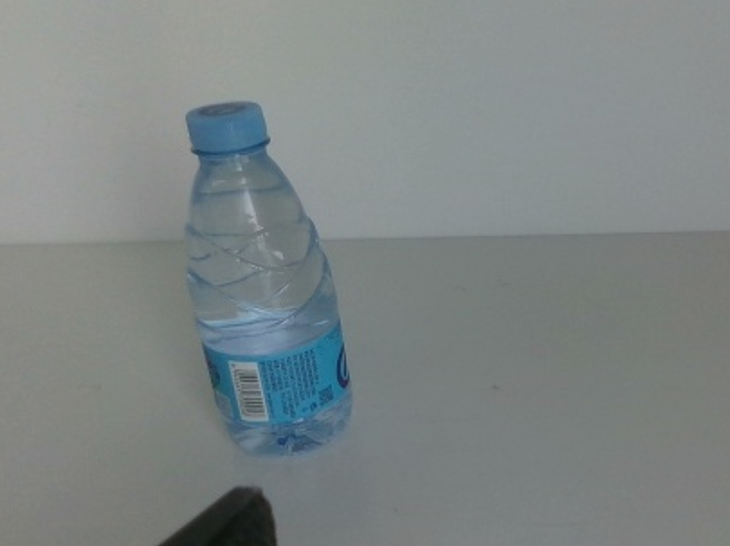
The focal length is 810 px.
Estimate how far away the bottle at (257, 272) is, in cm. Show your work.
Real size ≈ 16.8 cm
Edge pixels: (218, 105), (300, 450)
Apparent size = √((300 - 218)² + (450 - 105)²) = 355 px
Depth = focal length · real size / apparent size = 810 · 16.8 / 355 = 38.3 cm
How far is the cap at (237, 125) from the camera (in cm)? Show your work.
Real size ≈ 3.0 cm
Edge pixels: (190, 133), (263, 122)
Apparent size = √((263 - 190)² + (133 - 122)²) = 74 px
Depth = focal length · real size / apparent size = 810 · 3.0 / 74 = 32.8 cm
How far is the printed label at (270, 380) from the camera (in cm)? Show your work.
Real size ≈ 6.3 cm
Edge pixels: (215, 389), (347, 369)
Apparent size = √((347 - 215)² + (389 - 369)²) = 134 px
Depth = focal length · real size / apparent size = 810 · 6.3 / 134 = 38.1 cm
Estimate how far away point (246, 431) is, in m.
0.40
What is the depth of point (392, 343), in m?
0.51
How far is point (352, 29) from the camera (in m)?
0.56
